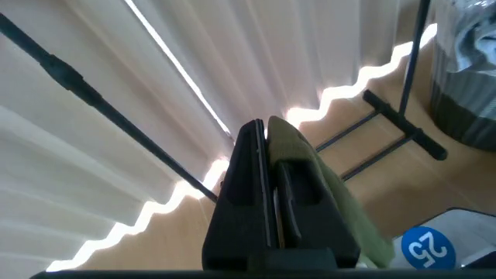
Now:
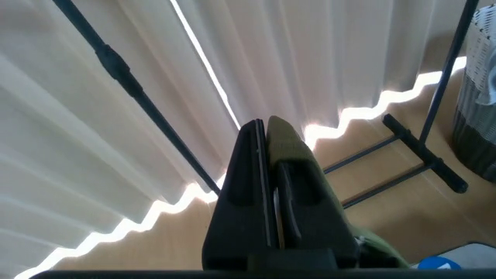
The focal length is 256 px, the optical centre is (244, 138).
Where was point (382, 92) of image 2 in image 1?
[361, 69]
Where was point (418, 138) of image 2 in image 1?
[397, 111]
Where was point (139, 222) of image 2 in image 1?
[132, 224]
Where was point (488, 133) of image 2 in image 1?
[462, 99]
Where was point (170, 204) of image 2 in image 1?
[161, 204]
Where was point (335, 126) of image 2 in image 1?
[317, 108]
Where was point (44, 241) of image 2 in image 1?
[41, 256]
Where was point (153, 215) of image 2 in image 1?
[145, 217]
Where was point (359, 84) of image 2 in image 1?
[335, 62]
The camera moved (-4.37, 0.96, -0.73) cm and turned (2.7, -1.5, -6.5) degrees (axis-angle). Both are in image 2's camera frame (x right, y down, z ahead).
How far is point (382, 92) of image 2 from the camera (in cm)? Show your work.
Same point in image 1: (361, 69)
Lens distortion: small
Corrected for the turn = (361, 69) rotated by (-2.7, 1.5, 6.5) degrees = (374, 95)
Disparity in x = 374 - 382 = -8 px, too small to triangulate
Estimated depth: about 107.9 cm
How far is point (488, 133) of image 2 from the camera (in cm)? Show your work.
Same point in image 1: (462, 99)
Lens distortion: too large to triangulate
Estimated depth: about 74.3 cm
